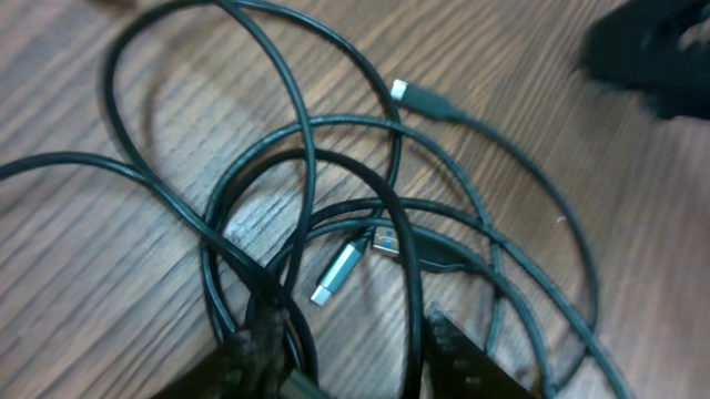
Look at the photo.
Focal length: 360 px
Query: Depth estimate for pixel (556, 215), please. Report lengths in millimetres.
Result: Roughly 189 millimetres.
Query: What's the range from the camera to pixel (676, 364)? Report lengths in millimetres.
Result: Roughly 183 millimetres.
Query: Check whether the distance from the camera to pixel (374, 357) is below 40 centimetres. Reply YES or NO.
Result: YES.
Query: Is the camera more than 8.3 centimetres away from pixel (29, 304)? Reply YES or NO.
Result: YES.
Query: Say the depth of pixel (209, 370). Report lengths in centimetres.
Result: Roughly 6.1 centimetres.
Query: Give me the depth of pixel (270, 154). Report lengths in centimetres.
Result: Roughly 16.5 centimetres.
